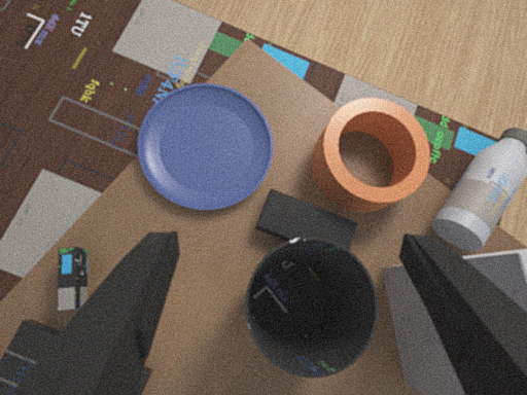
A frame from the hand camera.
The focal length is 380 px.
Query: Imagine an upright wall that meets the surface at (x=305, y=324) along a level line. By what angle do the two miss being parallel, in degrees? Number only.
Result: 90
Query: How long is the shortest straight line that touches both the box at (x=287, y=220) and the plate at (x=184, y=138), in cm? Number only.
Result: 1.1
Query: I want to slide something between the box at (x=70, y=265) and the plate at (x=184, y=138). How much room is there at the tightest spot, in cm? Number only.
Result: 8.2
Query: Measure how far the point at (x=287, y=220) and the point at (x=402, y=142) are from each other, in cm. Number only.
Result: 14.1
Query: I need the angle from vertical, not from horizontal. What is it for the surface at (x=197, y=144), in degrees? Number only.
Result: 90
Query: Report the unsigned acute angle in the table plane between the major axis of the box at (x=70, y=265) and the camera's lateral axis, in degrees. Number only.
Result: 84
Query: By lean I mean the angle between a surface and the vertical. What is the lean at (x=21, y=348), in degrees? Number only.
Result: 90
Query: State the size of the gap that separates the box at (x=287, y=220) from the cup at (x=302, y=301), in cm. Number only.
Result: 1.1
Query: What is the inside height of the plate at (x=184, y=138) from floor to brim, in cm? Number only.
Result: 0.8
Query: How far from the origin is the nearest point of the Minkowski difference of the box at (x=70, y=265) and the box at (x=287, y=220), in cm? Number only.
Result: 15.6
